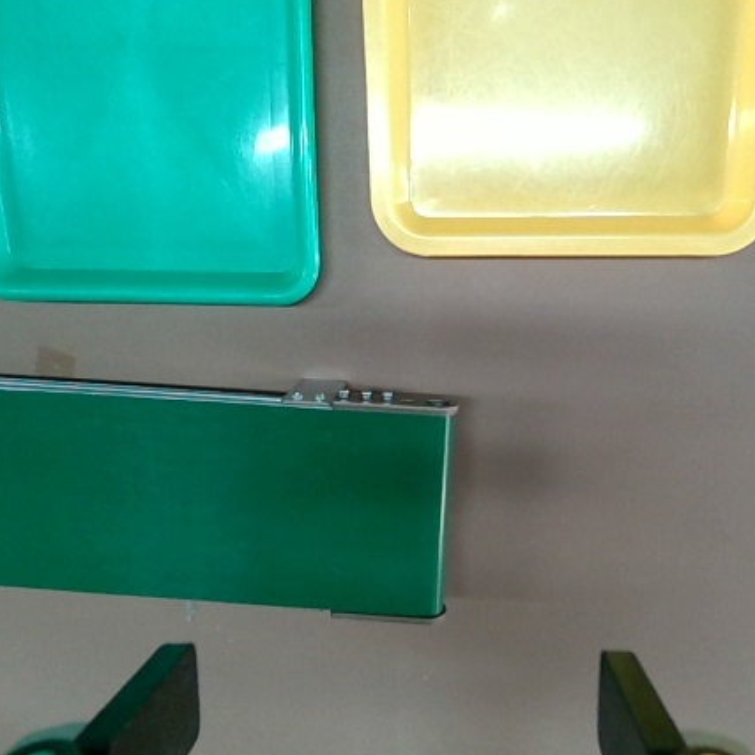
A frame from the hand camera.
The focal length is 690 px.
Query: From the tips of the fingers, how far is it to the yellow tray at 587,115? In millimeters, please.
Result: approximately 402 millimeters
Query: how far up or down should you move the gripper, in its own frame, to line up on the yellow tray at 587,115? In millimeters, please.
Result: 225 millimeters up
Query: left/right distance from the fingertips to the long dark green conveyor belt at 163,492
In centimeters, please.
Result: 18.2 centimeters left
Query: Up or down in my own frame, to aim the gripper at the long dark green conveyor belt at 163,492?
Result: down
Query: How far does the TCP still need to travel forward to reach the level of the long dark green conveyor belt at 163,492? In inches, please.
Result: approximately 12.0 inches
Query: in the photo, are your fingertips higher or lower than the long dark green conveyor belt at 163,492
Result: lower
